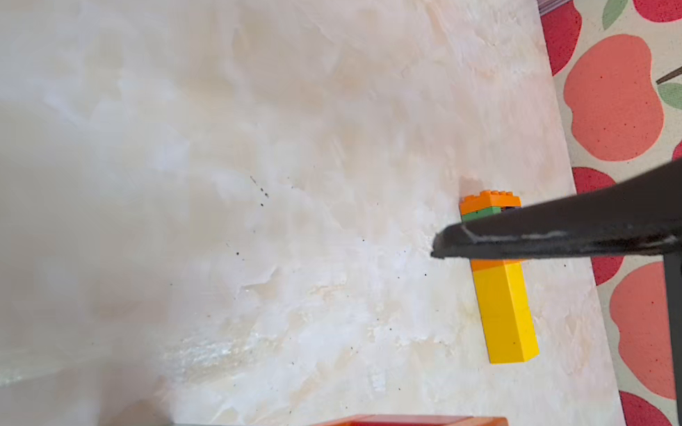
Q1. Determine whether the surface at (418,174) is positioned at a distance of less than 0.2m from the camera.
A1. no

Q2. Determine whether the surface at (621,224) is positioned at a distance of less than 0.21m from the camera.
A2. yes

Q3. Determine whether the surface at (522,345) is positioned at a distance of less than 0.91m from the camera.
A3. yes

Q4. Determine whether the surface at (217,75) is positioned at a distance of less than 0.2m from the camera.
A4. no

